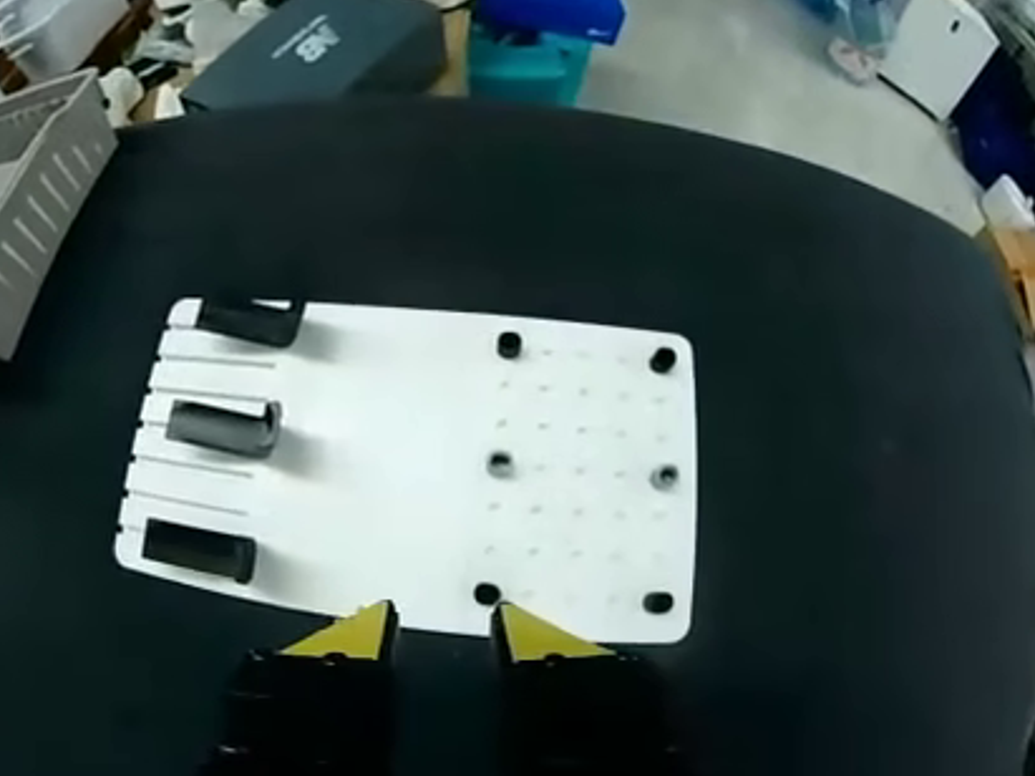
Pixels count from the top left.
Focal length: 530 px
### Judging by the image, how wide do you think the white board at (376,502) is?
15.8cm

### Could you estimate how far the white board at (376,502) is from the camera?
24.7cm

